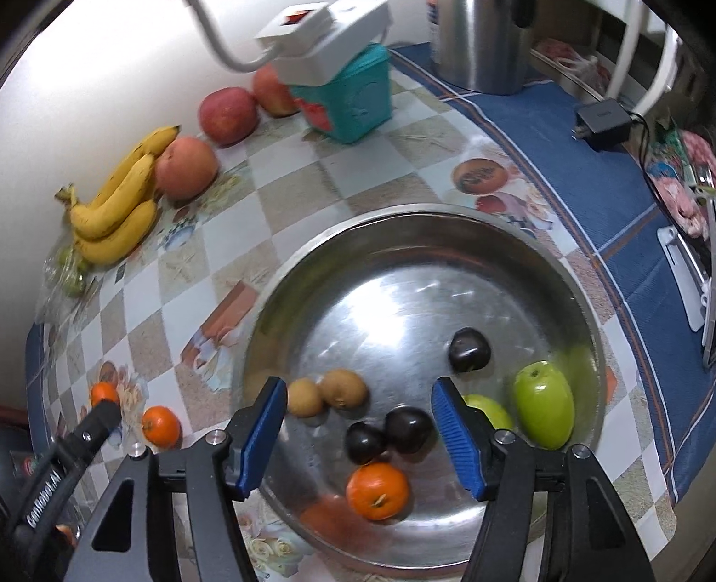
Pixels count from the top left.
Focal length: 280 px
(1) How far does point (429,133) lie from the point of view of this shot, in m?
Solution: Maybe 0.234 m.
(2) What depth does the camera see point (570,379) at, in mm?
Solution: It's 137 mm away.
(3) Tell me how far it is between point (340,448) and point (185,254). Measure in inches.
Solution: It's about 8.9 in.
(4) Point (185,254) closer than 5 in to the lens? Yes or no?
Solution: No
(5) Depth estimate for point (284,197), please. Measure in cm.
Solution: It's roughly 23.5 cm from the lens.
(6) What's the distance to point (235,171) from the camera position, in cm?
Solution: Around 26.5 cm.
